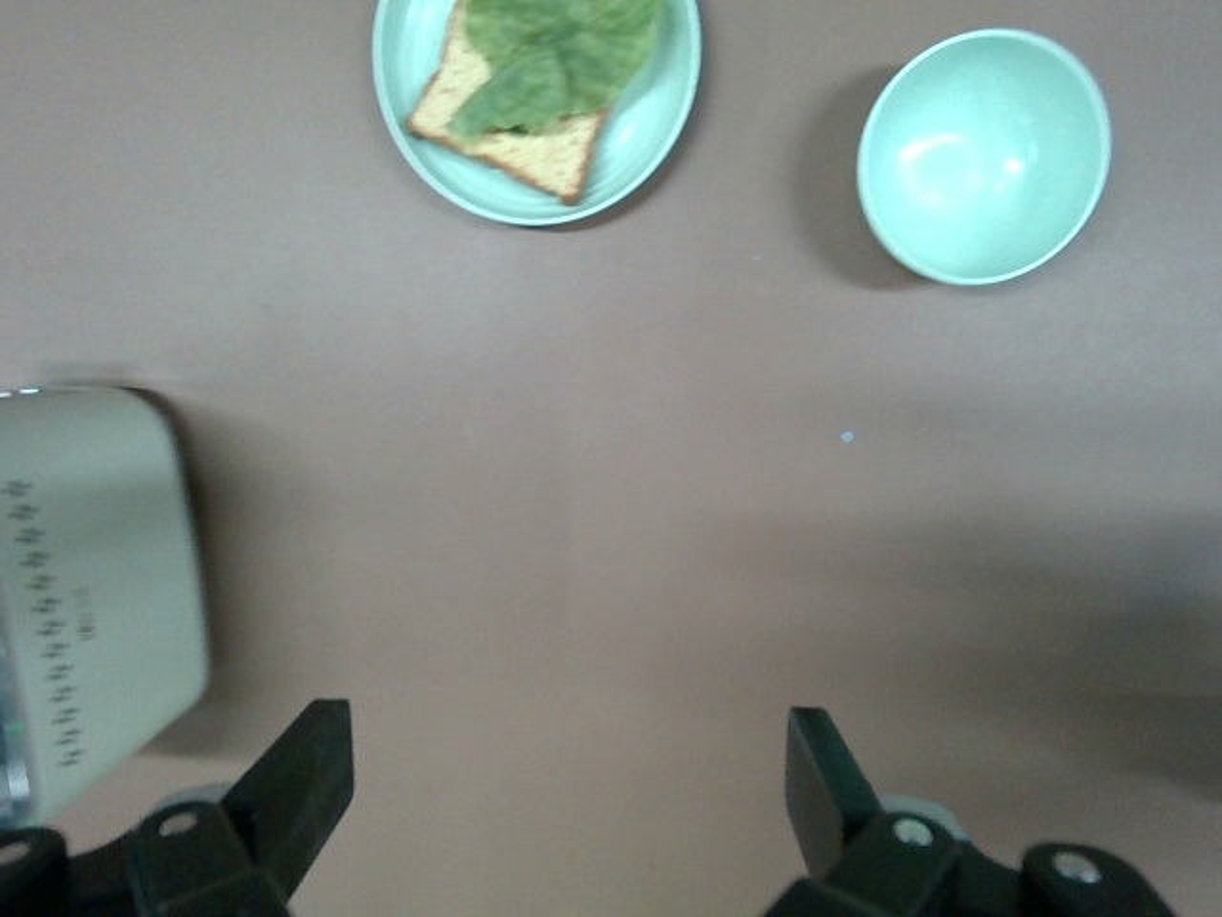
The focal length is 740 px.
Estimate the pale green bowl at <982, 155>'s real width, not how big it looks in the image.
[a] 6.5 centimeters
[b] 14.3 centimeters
b
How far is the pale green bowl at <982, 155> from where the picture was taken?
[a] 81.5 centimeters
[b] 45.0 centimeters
b
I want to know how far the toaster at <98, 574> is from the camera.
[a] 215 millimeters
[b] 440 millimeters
b
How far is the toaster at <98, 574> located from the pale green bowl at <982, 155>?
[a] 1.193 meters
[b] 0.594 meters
b
